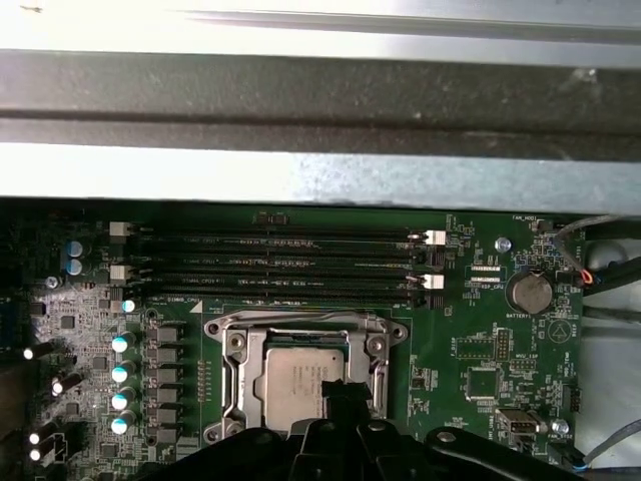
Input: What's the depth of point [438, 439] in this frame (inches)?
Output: Roughly 4.1 inches
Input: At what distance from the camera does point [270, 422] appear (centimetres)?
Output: Roughly 19.7 centimetres
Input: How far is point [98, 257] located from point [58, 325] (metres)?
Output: Roughly 0.041 metres
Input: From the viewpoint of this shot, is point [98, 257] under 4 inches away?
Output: No
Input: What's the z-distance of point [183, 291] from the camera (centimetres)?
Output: Roughly 20.0 centimetres
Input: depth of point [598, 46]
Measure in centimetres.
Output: Roughly 21.7 centimetres
